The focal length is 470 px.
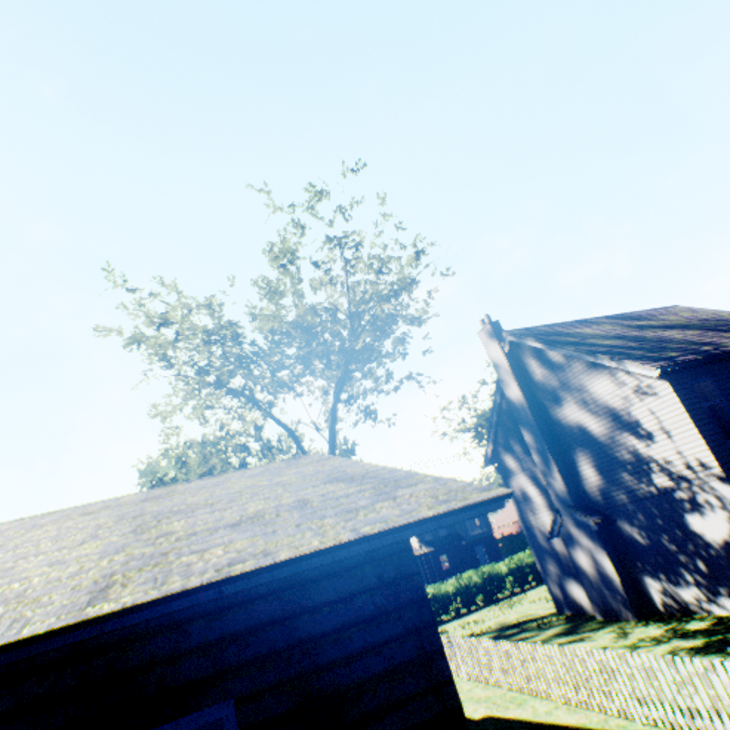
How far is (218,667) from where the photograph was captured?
4377 millimetres

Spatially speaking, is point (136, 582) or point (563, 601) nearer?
point (136, 582)

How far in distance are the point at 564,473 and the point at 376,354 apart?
1350 centimetres

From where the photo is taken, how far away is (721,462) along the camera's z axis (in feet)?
45.9

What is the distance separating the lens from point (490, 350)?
21.6 meters

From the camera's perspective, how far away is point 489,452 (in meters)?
23.2

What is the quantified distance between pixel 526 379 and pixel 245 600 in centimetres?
1793

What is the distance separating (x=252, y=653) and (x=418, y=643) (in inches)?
65.1

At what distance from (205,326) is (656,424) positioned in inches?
787

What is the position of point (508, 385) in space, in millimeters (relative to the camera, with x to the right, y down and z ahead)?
(6228, 862, 20836)

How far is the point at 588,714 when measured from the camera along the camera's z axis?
35.7ft

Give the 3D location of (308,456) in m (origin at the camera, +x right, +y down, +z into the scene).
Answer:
(-1.23, 1.97, 10.34)

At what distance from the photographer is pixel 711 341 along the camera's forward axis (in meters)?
17.4

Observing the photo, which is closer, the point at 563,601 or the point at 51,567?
the point at 51,567

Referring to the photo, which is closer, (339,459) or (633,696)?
(339,459)

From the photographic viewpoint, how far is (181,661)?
431 centimetres

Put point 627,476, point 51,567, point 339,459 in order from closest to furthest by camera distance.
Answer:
point 51,567 → point 339,459 → point 627,476

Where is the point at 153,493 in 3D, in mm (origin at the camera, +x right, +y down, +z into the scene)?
(-3965, 2391, 8862)

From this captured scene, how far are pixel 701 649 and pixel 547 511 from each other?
837 centimetres

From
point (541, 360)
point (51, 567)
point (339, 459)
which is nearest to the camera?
point (51, 567)

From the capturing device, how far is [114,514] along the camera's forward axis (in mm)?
7261

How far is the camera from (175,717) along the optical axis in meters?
4.14

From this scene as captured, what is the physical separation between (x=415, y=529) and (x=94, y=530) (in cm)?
455
